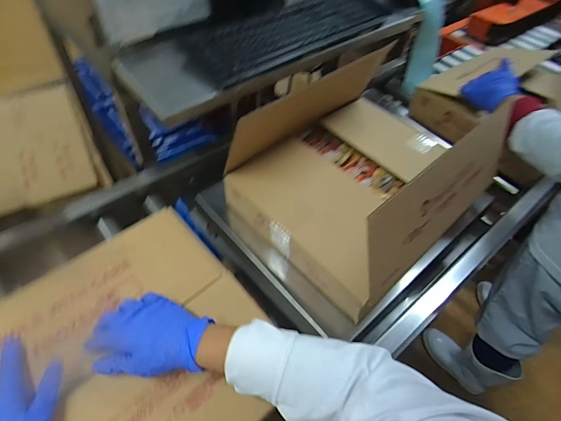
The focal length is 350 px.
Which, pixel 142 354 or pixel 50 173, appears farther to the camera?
pixel 50 173

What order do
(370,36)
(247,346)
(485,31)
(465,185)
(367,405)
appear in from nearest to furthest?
(367,405)
(247,346)
(465,185)
(370,36)
(485,31)

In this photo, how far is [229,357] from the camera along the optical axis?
0.38 m

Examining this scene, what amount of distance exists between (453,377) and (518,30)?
1.37m

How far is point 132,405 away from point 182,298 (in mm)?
134

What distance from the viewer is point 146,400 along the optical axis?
0.41m

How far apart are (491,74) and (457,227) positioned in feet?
1.15

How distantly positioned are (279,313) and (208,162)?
0.35 m

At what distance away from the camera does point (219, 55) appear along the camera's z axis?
24.44 inches

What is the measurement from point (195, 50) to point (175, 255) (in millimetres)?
380

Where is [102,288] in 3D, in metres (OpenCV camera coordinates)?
(-0.253, 0.111, 0.492)

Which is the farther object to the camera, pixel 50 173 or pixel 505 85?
pixel 50 173

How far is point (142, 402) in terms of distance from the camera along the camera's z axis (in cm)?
40.8

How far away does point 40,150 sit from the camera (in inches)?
54.27

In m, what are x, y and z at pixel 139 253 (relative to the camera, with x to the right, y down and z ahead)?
(-0.213, 0.065, 0.524)

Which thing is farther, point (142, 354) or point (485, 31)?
point (485, 31)

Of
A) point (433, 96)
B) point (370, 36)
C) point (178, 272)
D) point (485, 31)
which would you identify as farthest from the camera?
point (485, 31)

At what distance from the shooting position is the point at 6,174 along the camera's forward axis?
1.30m

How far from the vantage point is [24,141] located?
1413 mm

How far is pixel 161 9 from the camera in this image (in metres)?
0.64

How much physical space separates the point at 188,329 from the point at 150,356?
0.05 meters

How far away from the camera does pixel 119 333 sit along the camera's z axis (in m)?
0.40

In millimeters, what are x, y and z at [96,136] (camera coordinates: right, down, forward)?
(-712, -285, 1336)
